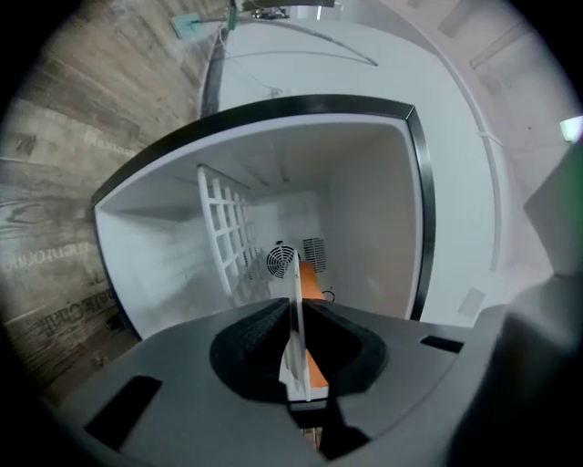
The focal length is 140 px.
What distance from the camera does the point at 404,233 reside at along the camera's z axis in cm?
12.3

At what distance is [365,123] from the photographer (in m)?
0.086

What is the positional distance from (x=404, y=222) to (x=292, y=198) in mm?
266

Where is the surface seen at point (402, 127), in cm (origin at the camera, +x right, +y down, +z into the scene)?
(9.7, -9.2, 8.3)

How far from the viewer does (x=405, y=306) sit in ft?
0.402

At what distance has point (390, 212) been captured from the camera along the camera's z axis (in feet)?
0.463

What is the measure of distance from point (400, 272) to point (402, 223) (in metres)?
0.057

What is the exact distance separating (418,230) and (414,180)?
4.8 cm

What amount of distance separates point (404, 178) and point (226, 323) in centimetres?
18.7

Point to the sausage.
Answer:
(311,281)

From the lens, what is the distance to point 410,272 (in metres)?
0.118

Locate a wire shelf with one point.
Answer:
(228, 238)

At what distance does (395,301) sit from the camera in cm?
14.1

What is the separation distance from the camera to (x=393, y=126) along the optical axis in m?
0.085

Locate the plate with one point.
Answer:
(296, 296)

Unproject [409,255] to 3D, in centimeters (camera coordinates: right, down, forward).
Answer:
(12.5, 2.5, 11.9)

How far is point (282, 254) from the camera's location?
358mm
